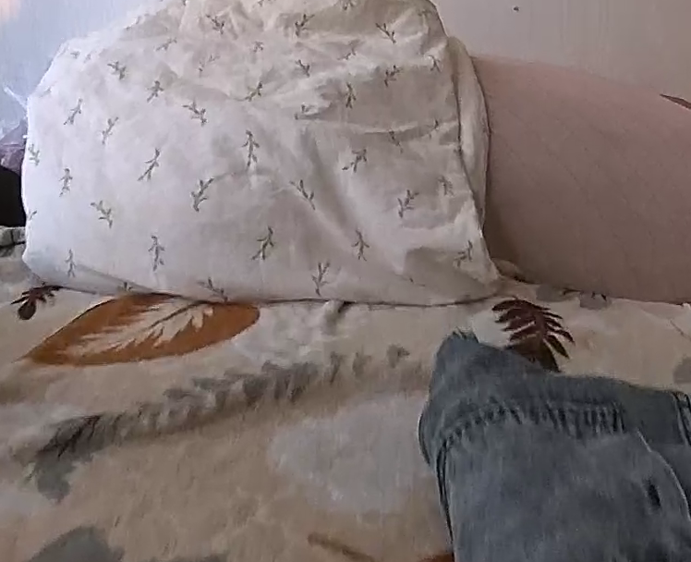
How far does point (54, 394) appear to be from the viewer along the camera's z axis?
28.7cm

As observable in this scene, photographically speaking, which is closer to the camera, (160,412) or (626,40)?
(160,412)

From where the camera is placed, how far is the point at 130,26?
0.47 meters

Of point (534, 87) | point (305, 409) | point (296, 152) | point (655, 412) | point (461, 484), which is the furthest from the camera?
point (534, 87)

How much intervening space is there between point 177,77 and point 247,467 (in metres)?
0.33

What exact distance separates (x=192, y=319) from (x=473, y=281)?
0.688 feet

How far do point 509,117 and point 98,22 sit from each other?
557mm

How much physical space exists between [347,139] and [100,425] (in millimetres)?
260

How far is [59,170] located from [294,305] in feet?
0.72

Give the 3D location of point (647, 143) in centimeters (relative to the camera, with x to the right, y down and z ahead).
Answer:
(31.7, -16.0, 52.9)

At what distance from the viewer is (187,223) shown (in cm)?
39.1

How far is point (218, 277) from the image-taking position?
1.303 ft

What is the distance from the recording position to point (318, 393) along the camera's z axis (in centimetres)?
30.9

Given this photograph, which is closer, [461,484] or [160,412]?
[461,484]

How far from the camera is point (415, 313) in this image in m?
0.42

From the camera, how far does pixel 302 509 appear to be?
9.11 inches

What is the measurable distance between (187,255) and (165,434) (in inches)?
6.23

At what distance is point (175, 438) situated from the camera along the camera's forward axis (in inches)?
10.44

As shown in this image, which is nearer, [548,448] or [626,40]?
[548,448]

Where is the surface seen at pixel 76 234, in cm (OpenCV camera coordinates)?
(-19.9, -4.3, 39.6)

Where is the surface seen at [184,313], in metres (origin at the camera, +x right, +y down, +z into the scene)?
(-0.114, 0.022, 0.393)

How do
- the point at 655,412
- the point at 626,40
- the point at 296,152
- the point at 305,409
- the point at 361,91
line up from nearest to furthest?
the point at 655,412
the point at 305,409
the point at 296,152
the point at 361,91
the point at 626,40

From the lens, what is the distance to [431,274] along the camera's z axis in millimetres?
416
